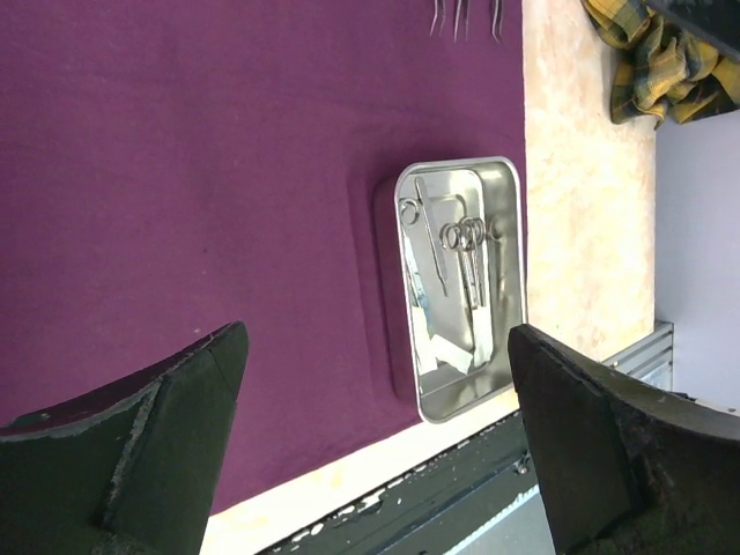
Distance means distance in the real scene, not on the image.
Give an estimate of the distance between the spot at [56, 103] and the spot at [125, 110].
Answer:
approx 3.7 cm
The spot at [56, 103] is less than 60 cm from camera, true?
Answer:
Yes
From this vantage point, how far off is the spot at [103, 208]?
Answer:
It's about 28.7 cm away.
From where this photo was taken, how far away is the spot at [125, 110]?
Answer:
Maybe 28.9 cm.
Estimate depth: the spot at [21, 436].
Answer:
About 6.1 cm from the camera.
